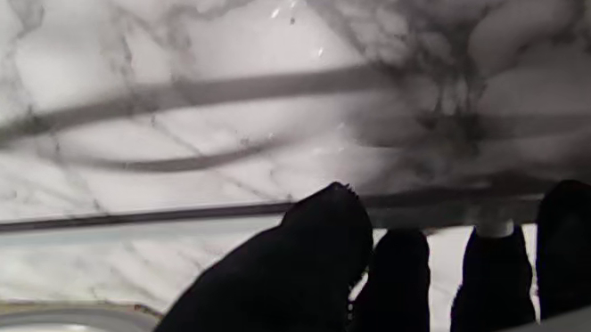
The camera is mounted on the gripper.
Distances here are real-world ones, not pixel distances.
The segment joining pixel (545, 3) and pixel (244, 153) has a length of 0.094 meters.
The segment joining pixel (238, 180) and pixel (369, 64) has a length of 0.072 meters.
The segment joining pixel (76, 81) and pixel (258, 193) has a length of 0.066 meters.
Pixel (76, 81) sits 0.135 meters from the camera.
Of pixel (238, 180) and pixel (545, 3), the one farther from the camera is pixel (238, 180).
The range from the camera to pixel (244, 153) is 0.151 meters.
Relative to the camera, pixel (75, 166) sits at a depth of 0.176 meters.
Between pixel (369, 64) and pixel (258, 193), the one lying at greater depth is pixel (258, 193).
